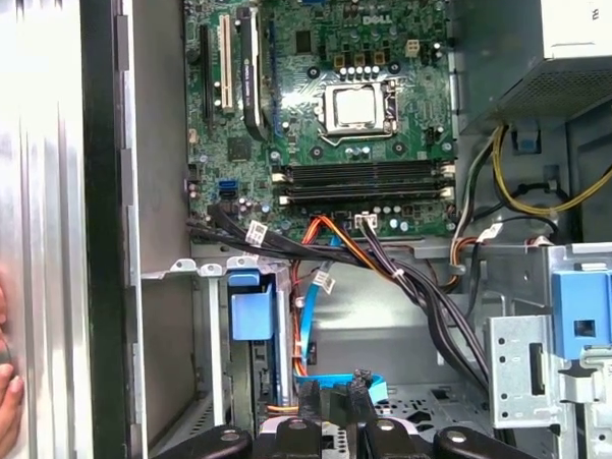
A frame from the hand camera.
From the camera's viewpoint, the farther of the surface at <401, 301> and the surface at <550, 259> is the surface at <401, 301>.
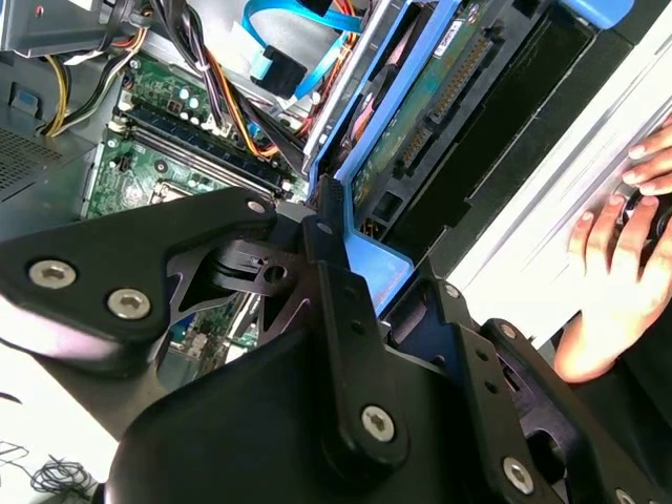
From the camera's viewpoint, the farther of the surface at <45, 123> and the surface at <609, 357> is the surface at <609, 357>.
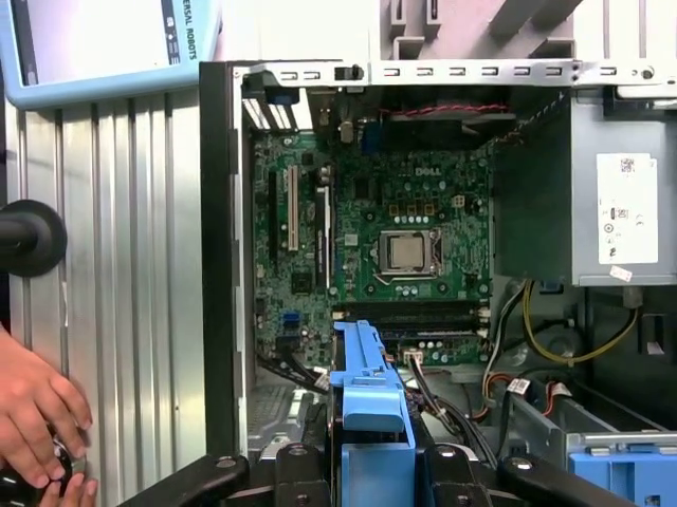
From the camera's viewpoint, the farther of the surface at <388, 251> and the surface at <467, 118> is the surface at <388, 251>.
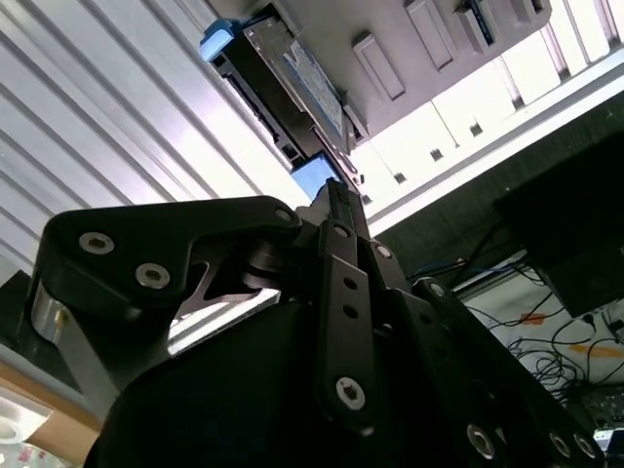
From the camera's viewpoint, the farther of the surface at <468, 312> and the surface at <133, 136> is the surface at <133, 136>.
